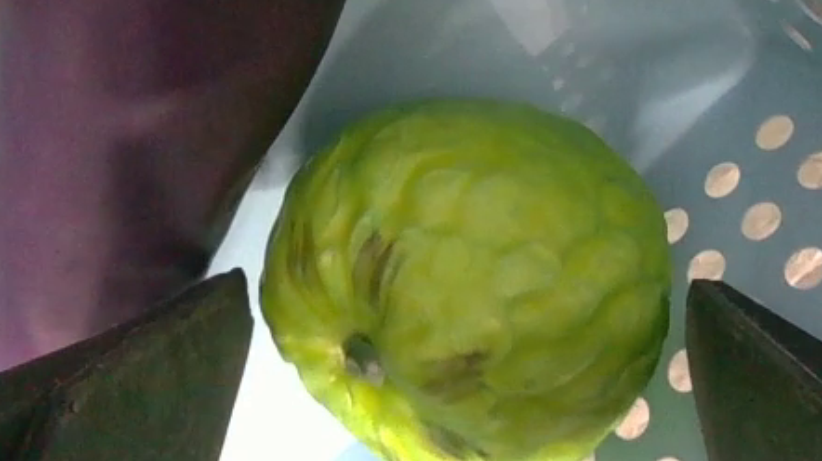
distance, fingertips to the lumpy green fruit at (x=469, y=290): 0.035 m
